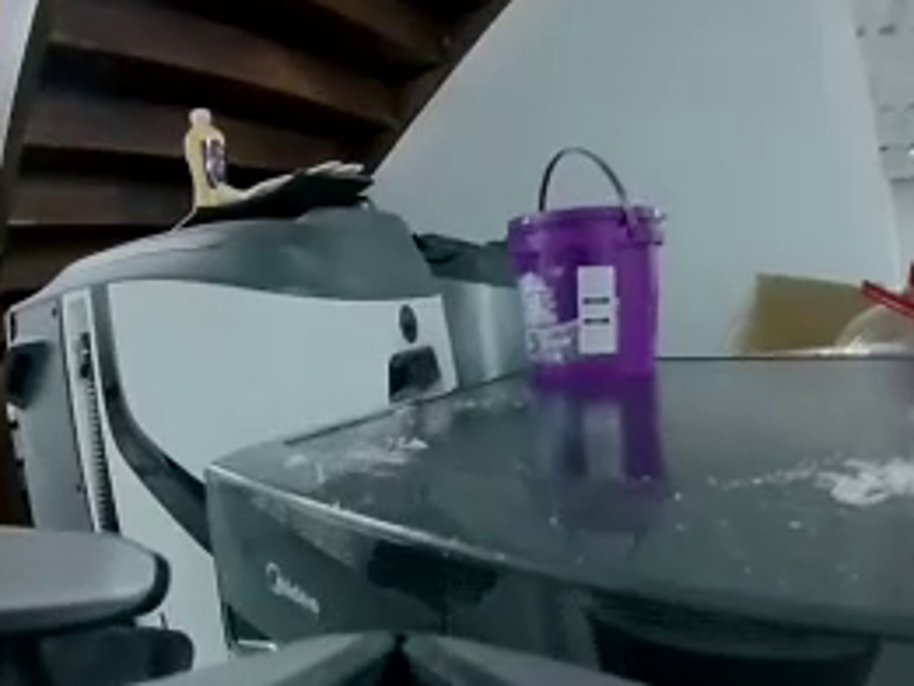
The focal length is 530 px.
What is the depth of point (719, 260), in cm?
132.0
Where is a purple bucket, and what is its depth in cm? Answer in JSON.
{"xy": [586, 264], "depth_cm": 48.0}
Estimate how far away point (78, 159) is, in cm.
128.9
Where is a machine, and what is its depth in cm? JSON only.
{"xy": [726, 519], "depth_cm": 16.7}
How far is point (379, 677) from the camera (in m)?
0.096
